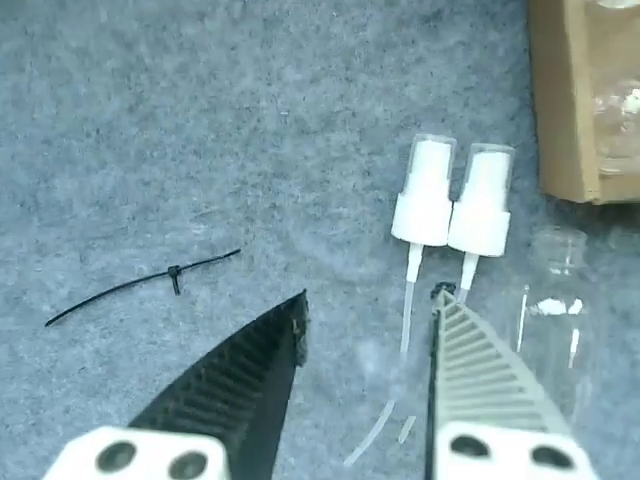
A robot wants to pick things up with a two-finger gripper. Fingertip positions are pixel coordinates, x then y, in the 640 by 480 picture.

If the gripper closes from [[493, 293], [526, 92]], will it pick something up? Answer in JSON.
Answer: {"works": false, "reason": "blocked"}

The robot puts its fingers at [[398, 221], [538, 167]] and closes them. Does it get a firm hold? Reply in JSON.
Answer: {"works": false, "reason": "finger_hits_object"}

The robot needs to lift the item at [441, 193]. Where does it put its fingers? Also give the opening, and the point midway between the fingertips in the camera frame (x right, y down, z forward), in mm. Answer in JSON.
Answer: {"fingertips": [[428, 259], [473, 123]], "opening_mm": 58, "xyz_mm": [54, -19, 186]}

